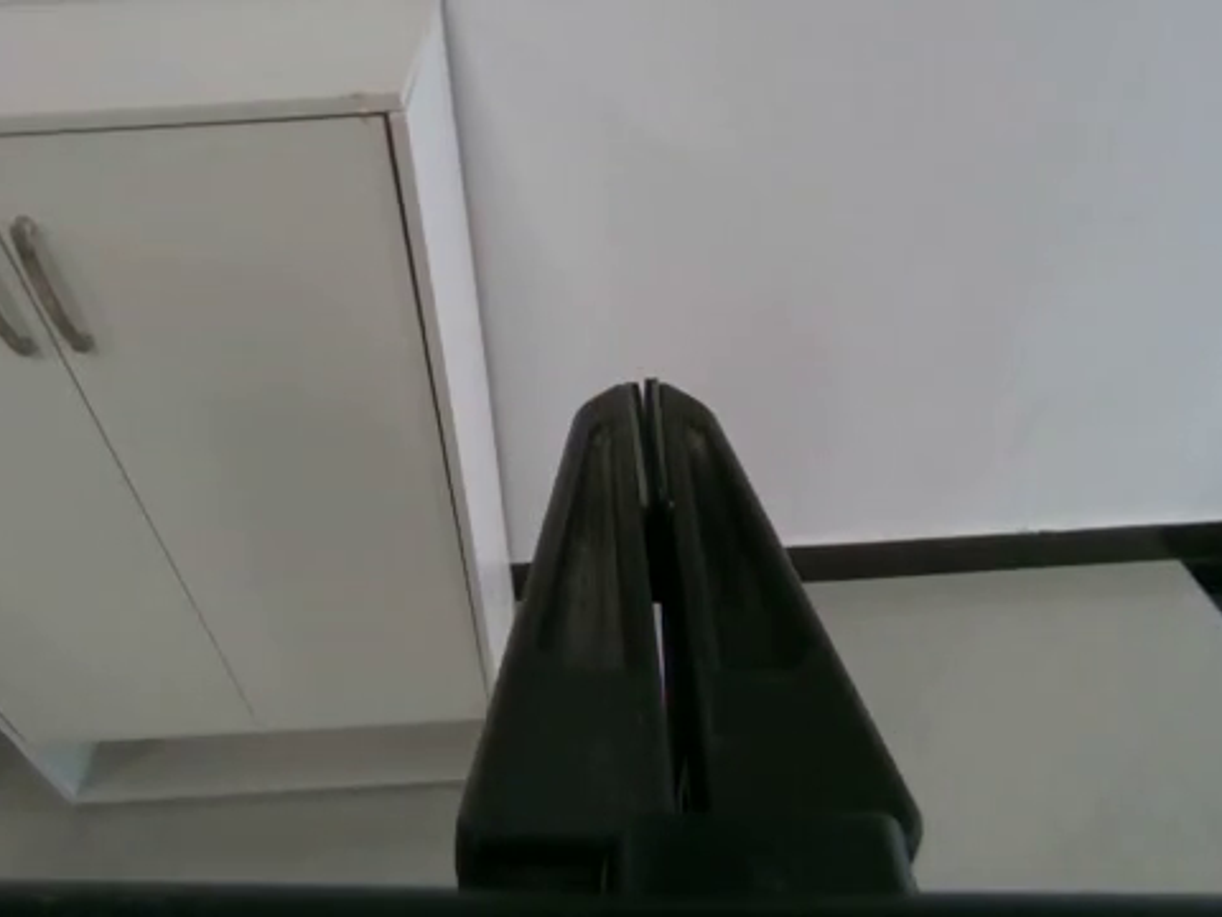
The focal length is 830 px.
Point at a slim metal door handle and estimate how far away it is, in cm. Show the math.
Position in the image: (42, 271)
Opposite edges: (17, 221), (82, 353)
Size in pixels = √((82 − 17)² + (353 − 221)²) = 147 px
Physical size ≈ 11.0 cm
Distance from the camera = focal length × physical size / size in pixels = 830 × 11.0 / 147 = 62.1 cm
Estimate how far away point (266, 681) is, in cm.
98.9
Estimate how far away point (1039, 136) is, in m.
0.936
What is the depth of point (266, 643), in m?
0.939
